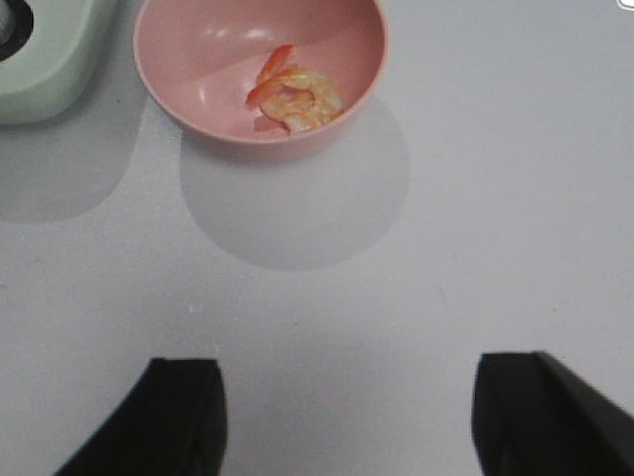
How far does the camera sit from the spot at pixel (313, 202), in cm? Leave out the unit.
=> 35.2
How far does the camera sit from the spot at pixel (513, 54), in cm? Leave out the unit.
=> 39.3
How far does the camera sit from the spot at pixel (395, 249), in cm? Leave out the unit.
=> 34.1
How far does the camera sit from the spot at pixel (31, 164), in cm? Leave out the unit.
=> 35.9
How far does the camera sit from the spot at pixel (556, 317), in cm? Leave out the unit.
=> 32.6
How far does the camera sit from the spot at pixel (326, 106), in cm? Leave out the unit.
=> 35.0
